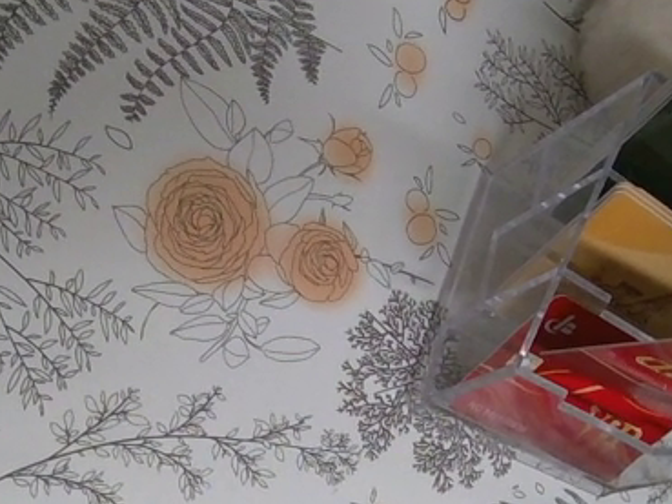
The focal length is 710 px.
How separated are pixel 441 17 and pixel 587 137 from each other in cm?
7.4

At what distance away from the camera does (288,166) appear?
0.236m

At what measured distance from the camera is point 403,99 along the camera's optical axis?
0.856 ft

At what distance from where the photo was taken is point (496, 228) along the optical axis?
253 millimetres

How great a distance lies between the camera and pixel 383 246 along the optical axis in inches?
9.87

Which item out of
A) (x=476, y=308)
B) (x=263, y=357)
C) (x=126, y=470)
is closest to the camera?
(x=126, y=470)

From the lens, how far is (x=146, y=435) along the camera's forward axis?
20.4 cm

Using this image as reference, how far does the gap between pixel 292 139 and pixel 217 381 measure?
0.272 ft

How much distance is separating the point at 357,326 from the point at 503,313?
4.8 centimetres

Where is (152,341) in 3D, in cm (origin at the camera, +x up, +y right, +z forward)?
(-2.7, -5.5, 20.8)

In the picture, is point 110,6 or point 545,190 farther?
point 545,190

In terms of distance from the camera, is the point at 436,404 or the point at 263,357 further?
the point at 436,404

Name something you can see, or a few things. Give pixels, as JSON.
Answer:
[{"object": "clear box", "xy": [530, 233]}]

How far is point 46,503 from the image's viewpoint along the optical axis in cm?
18.9

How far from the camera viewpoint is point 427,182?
0.262 m

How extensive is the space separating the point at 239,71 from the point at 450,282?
0.105 meters

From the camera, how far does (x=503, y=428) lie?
0.255m

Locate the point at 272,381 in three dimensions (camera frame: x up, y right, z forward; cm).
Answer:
(-4.2, -2.1, 22.5)
